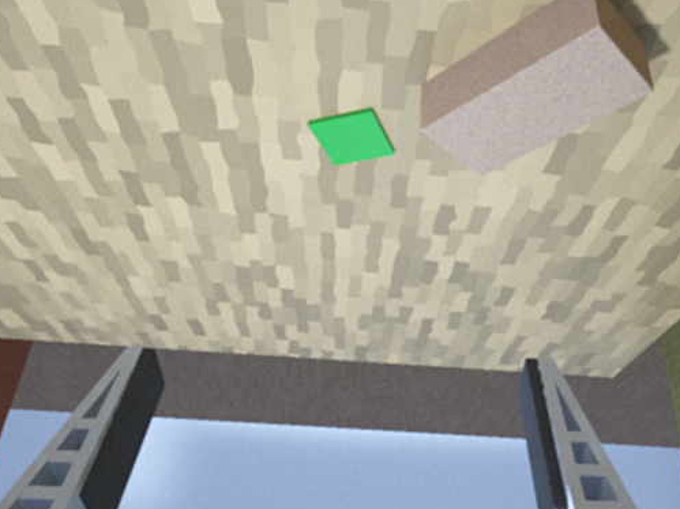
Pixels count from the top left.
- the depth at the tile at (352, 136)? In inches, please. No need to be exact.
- 20 inches
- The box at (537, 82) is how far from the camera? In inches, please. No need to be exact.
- 15 inches
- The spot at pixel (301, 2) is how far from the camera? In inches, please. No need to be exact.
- 16 inches
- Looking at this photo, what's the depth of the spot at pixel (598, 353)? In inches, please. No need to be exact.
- 33 inches
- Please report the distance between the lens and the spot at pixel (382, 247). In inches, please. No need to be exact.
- 26 inches
